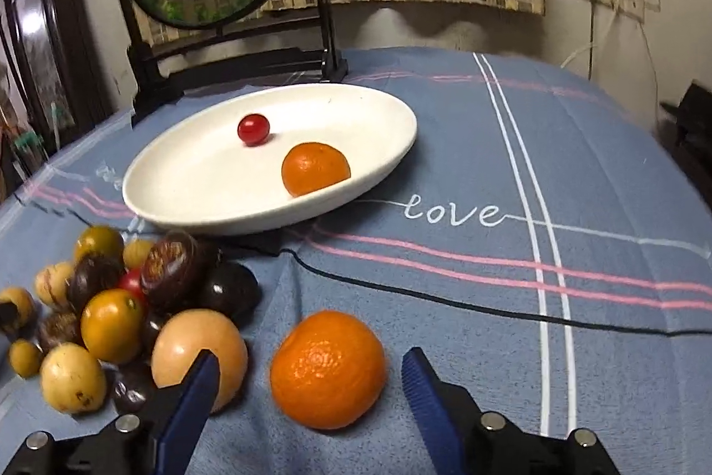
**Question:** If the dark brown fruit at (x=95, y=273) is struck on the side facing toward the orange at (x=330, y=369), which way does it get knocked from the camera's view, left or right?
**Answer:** left

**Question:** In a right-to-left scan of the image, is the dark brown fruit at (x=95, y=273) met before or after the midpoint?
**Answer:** after

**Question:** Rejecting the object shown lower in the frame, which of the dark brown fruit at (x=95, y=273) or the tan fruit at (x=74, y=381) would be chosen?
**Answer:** the dark brown fruit

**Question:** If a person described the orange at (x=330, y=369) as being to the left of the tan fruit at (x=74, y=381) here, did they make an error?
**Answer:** yes

